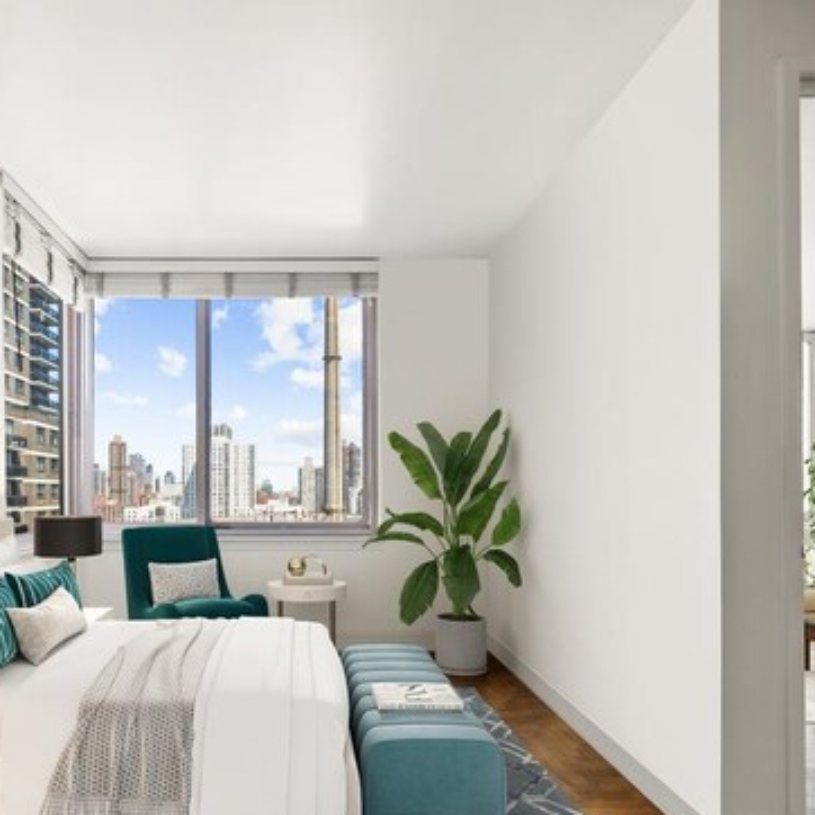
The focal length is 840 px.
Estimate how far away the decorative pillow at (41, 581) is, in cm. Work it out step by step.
Edge pixels: (11, 594), (77, 580)
Real span ≈ 28.6 cm
Span in the image = sqrt((77 - 11)^2 + (594 - 580)^2) = 67 px
Distance = focal length * real span / span in the image = 840 * 28.6 / 67 = 358.6 cm
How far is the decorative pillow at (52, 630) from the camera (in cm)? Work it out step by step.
Edge pixels: (16, 640), (84, 611)
Real span ≈ 28.0 cm
Span in the image = sqrt((84 - 16)^2 + (640 - 611)^2) = 74 px
Distance = focal length * real span / span in the image = 840 * 28.0 / 74 = 317.8 cm
